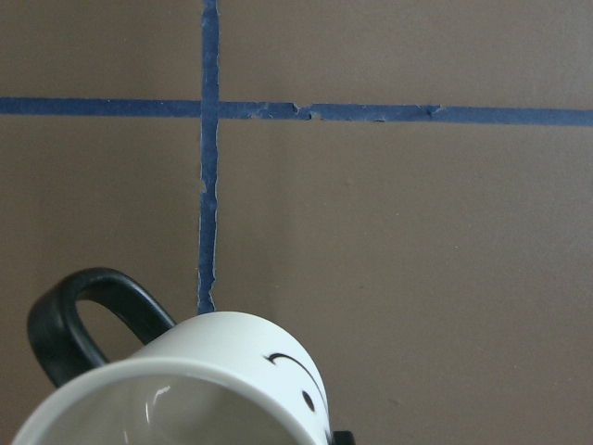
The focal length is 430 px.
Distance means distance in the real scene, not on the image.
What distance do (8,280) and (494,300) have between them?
0.906ft

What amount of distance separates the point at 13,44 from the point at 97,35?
4.7cm

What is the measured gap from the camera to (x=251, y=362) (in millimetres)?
143

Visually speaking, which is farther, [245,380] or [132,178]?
[132,178]

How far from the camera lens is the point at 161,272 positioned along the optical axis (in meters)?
0.242

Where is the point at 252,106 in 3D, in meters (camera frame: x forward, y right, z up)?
(0.248, -0.025, 0.068)

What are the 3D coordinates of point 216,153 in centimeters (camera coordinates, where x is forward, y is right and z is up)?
(24.6, -4.6, 4.1)

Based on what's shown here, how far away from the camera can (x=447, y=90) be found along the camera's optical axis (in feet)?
0.837

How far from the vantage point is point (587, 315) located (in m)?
0.255

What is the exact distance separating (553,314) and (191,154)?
232mm

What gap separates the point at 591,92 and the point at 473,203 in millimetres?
101

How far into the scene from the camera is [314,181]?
249mm

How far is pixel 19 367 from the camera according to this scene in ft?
0.775

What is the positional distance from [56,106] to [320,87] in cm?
15.0

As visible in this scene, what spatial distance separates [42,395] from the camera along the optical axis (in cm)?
23.6

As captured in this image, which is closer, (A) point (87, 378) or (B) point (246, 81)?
(A) point (87, 378)

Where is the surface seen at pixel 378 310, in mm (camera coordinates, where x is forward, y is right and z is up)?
(248, 47, -50)

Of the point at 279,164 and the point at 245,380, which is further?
the point at 279,164

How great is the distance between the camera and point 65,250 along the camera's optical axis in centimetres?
24.0

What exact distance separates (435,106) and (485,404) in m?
0.177

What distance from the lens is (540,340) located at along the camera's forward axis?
0.253 m
